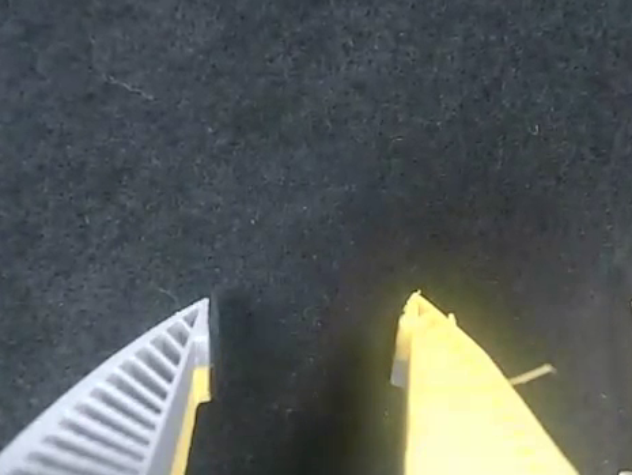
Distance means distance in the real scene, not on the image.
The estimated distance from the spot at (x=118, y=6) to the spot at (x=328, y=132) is 0.053 meters.
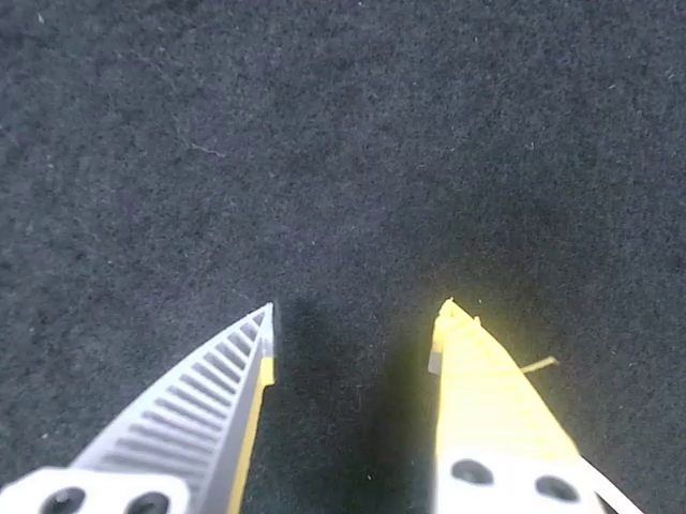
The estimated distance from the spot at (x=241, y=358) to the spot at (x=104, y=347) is 0.049 meters.
